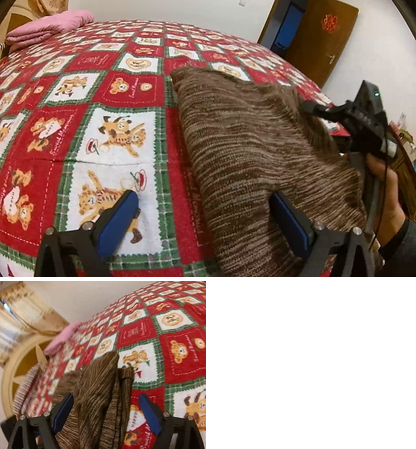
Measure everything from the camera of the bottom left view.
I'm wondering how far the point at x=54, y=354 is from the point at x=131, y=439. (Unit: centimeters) 109.7 cm
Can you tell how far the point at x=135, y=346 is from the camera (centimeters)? 16.7 cm
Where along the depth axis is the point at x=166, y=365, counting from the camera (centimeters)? 10.1 cm
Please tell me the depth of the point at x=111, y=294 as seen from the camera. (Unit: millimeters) 1352 mm
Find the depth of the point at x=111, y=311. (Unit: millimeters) 537 mm
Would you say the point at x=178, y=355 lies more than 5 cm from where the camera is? yep
